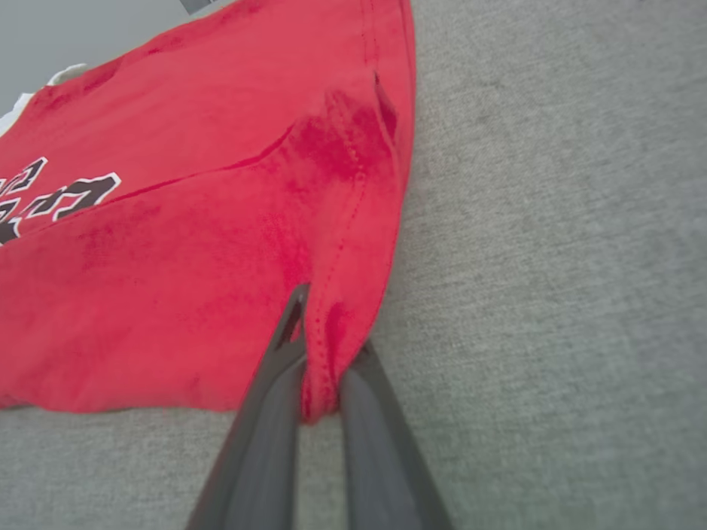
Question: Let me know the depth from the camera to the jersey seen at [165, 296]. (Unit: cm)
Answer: 12.9 centimeters

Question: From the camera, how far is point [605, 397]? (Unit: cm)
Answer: 9.2 centimeters

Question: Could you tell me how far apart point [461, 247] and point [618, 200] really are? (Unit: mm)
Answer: 43 millimeters

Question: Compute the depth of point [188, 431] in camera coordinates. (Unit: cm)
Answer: 11.0 centimeters

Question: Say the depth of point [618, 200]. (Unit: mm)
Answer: 111 millimeters

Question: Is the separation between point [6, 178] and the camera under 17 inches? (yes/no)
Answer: yes

